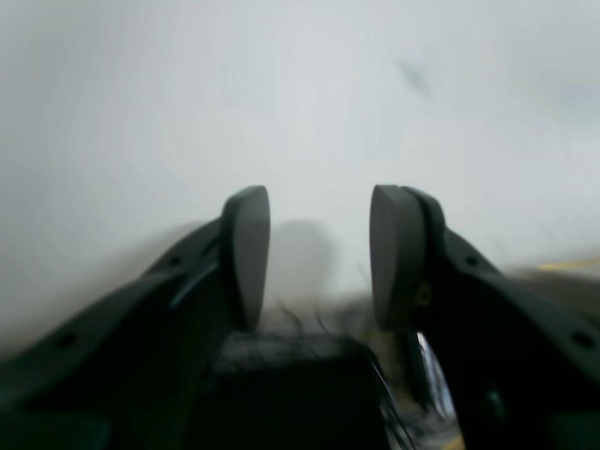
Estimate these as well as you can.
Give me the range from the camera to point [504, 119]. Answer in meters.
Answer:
about 0.134 meters
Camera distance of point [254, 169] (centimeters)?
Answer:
about 14.3 centimeters
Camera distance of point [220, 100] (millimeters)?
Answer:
about 145 millimeters
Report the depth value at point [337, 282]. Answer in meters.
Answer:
about 0.140 meters
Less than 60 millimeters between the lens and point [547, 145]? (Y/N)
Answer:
N
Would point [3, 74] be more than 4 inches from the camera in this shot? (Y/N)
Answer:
Y
